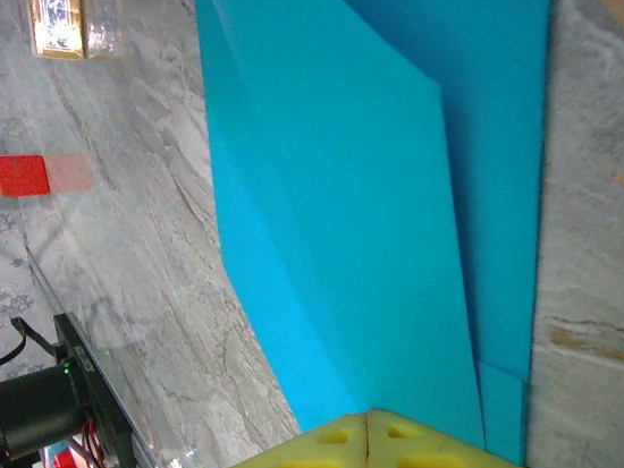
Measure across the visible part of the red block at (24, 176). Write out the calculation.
Physical size ~ 2.9 cm
Edges: (23, 157), (25, 195)
Size in pixels = sqrt((25 - 23)**2 + (195 - 157)**2) = 38 px
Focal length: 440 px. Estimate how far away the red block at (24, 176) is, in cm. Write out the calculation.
Distance = focal length * physical size / size in pixels = 440 * 2.9 / 38 = 33.6 cm
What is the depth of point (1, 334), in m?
0.579
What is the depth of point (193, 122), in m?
0.131
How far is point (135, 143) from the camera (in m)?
0.173
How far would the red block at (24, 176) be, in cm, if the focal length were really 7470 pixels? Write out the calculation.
Distance = focal length * physical size / size in pixels = 7470 * 2.9 / 38 = 570.1 cm
